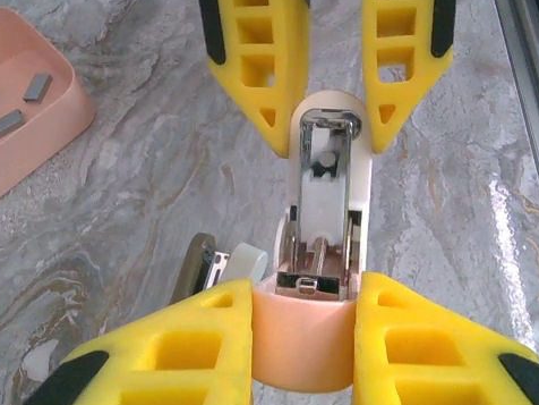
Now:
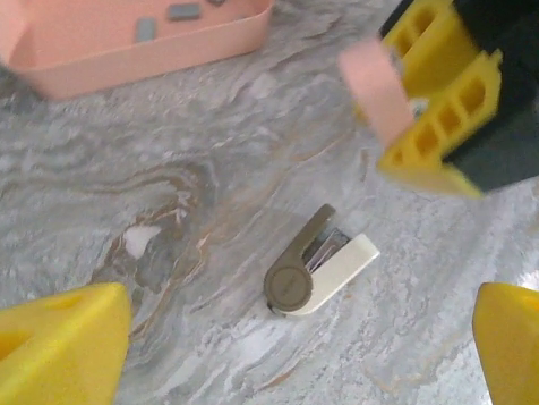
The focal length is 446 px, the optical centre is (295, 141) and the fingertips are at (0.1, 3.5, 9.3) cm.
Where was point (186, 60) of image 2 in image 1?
[26, 166]
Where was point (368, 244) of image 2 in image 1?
[250, 250]
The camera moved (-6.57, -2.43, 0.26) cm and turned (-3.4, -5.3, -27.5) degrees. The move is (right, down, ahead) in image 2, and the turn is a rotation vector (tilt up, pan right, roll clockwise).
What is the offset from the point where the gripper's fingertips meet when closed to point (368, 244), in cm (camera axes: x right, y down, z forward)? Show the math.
Match in image 1: (250, 250)
Lens distortion: small
Corrected for the turn = (250, 250) rotated by (3.4, 5.3, 27.5) degrees = (252, 200)
Shift in x = 252 − 368 = -116 px
Pixels from centre = 252 − 295 = -43 px
Depth = (focal length × move right − pixels from centre × move ahead) / shift = (446 × (-6.57) − (-43) × 0.26) / (-116) = (-2930.22 − (-11.18)) / (-116) = -2919.04 / (-116) = 25.2 cm
Right of the camera = (x − centre x) × depth / focal length = (368 − 295) × 25.2 / 446 = 4.1 cm
Down from the camera = (y − centre y) × depth / focal length = (244 − 141) × 25.2 / 446 = 5.8 cm
Offset = (right, down, depth) − fingertips = (4.1, 5.8, 25.2) − (0.1, 3.5, 9.3) = (4.0, 2.3, 15.9) cm
Is that point where the fingertips would close? no
